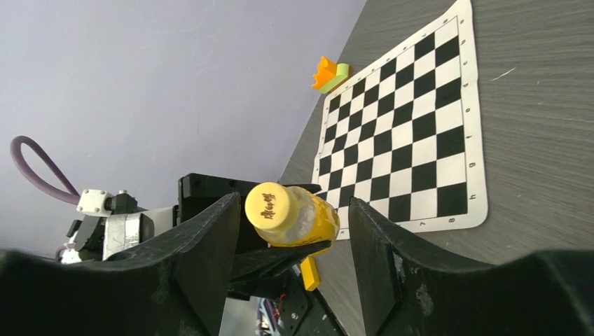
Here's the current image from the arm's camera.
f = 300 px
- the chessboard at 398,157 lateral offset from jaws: right: 14.5 cm
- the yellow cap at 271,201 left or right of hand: left
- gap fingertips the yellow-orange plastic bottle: 4.2 cm
